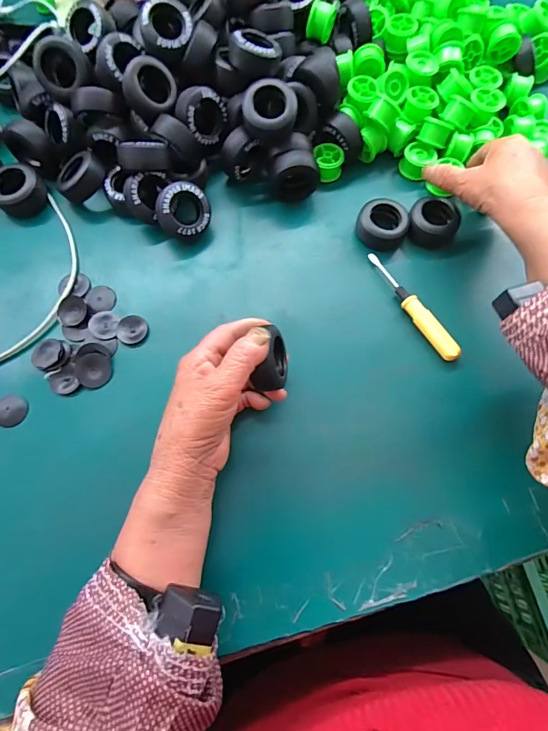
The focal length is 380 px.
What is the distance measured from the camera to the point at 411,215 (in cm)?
37.6

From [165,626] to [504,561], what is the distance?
9.89 inches

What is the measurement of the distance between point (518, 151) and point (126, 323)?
0.36 m

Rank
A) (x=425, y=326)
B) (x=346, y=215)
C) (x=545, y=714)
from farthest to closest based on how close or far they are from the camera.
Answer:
(x=346, y=215) > (x=425, y=326) > (x=545, y=714)

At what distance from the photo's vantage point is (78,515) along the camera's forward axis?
1.053ft

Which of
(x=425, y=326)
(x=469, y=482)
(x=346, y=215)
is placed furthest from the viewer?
(x=346, y=215)

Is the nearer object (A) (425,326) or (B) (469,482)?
(B) (469,482)

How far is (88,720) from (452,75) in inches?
23.32

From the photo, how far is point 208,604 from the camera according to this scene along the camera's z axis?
0.670 feet

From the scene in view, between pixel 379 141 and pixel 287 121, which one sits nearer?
pixel 287 121

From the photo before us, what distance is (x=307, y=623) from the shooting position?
10.59 inches

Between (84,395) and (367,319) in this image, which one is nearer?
(84,395)

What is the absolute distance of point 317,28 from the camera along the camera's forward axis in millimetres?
398

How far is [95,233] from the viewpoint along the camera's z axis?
386 mm

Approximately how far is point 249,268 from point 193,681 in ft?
1.01

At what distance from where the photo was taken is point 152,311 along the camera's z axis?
0.35 meters

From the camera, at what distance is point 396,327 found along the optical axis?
0.35m

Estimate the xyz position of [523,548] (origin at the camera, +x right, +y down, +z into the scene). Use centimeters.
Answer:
(19.3, 14.2, 29.4)

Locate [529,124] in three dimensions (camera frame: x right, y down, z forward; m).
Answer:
(0.271, -0.256, 0.403)

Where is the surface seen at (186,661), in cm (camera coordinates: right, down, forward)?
(-4.4, 14.8, 19.0)

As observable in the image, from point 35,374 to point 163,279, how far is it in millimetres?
138

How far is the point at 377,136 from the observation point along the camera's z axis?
0.39 m

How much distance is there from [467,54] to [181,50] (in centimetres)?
31.2
